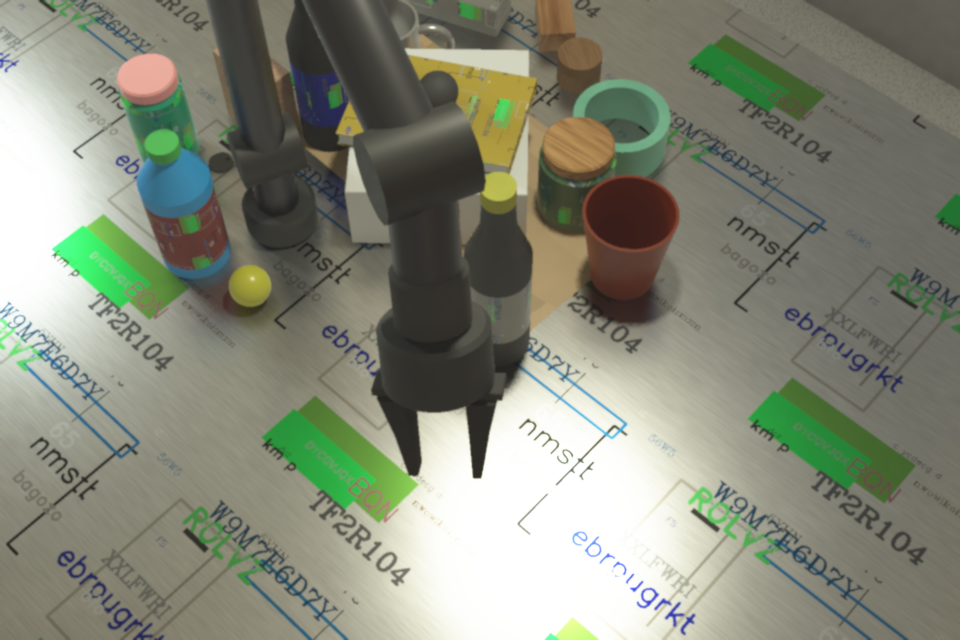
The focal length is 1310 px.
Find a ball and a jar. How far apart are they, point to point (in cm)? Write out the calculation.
Ball: pixel (249, 285), depth ≈ 124.1 cm
Jar: pixel (156, 101), depth ≈ 127.5 cm
Difference across the image ≈ 20.3 cm
Depth difference = 127.5 - 124.1 = 3.4 cm
Total distance = √(difference across the image² + depth difference²) = √(20.3² + 3.4²) = 20.6 cm
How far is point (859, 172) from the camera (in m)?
1.355
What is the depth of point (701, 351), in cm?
123.9
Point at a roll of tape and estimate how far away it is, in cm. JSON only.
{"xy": [636, 110], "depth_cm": 137.9}
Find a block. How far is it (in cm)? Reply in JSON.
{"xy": [554, 23], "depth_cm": 143.9}
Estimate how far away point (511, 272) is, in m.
1.112
